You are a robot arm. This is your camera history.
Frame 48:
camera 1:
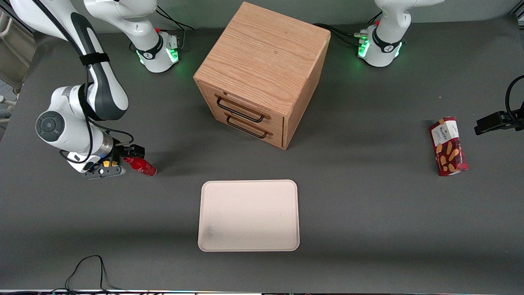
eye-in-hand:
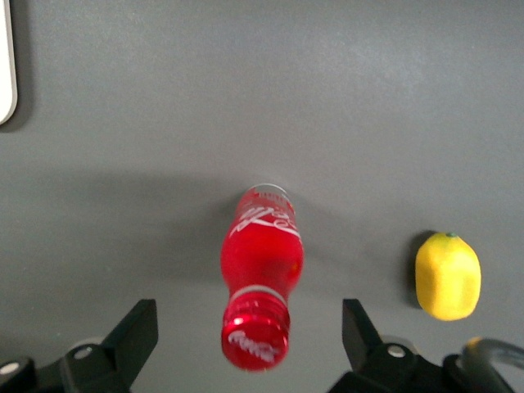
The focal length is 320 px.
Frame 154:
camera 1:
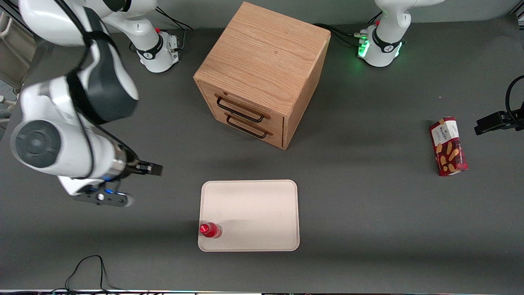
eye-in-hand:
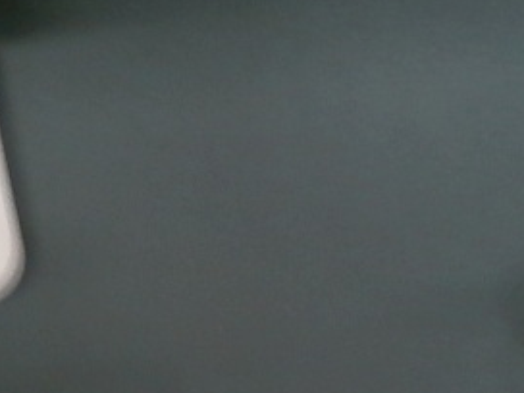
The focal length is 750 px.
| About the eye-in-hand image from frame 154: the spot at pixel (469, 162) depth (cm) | 50.1 |
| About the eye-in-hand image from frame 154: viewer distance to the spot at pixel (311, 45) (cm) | 47.2 |
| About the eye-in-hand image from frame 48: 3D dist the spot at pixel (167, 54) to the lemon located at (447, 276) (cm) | 30.2 |
